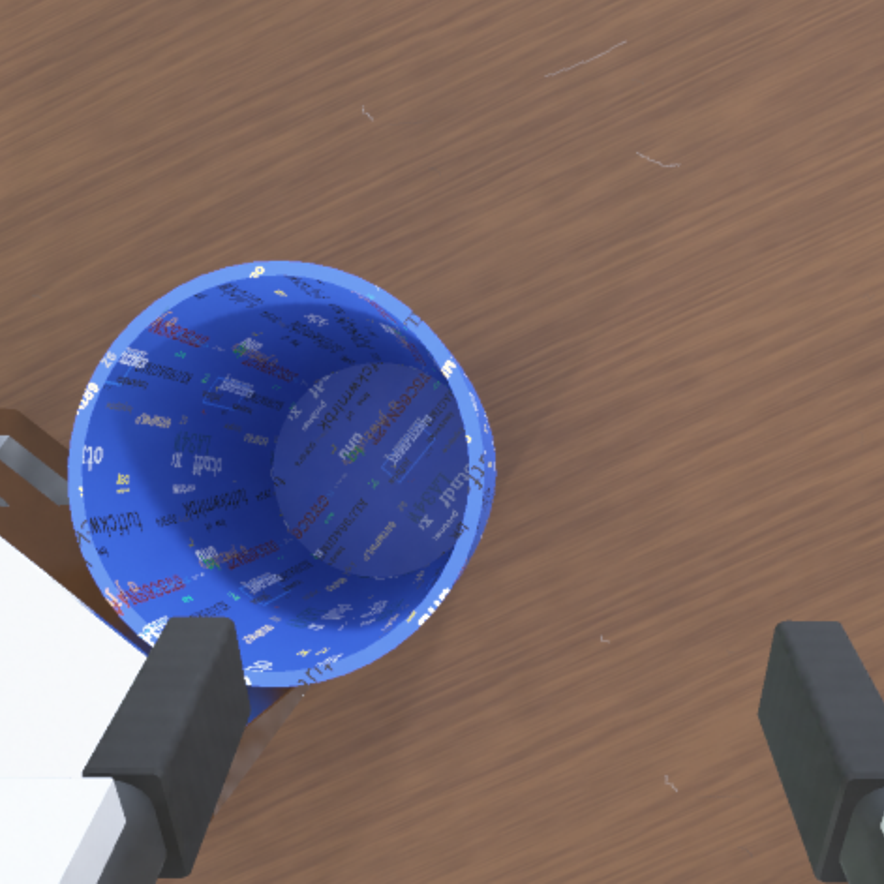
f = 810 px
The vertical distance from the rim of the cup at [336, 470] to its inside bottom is 0.103 m.
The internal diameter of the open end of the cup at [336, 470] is 0.088 m.
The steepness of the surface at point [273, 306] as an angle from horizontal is 88 degrees.
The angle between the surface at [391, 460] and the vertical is 90 degrees.
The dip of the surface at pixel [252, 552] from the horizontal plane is 85 degrees.
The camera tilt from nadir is 9 degrees.
